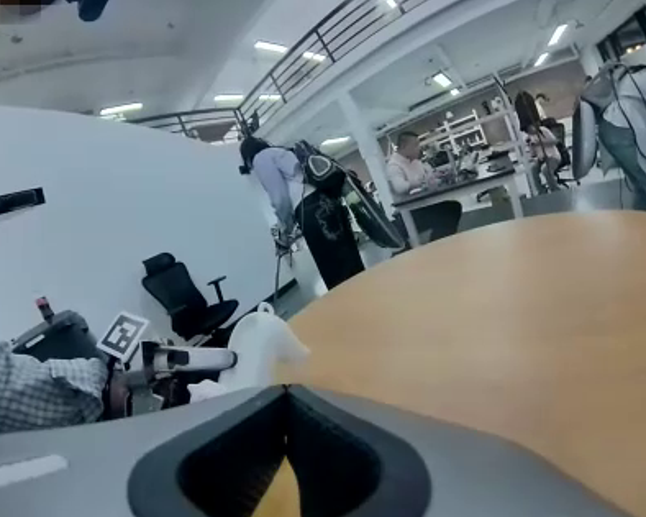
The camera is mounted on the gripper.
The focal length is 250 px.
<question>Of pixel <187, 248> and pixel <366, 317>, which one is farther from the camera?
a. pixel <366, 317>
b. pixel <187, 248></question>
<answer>b</answer>
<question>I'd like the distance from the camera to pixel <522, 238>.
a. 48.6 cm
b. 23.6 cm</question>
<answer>a</answer>
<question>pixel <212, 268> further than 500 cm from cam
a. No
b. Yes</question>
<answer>a</answer>
